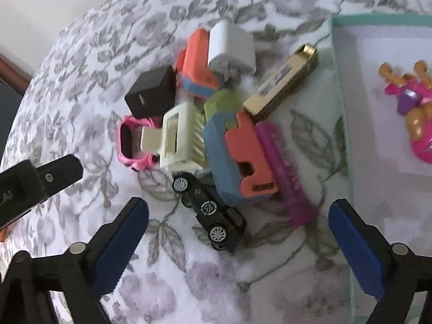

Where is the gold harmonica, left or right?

right

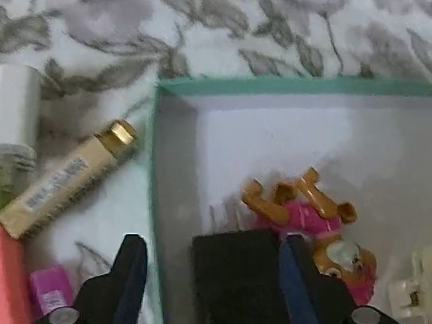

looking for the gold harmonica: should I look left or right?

left

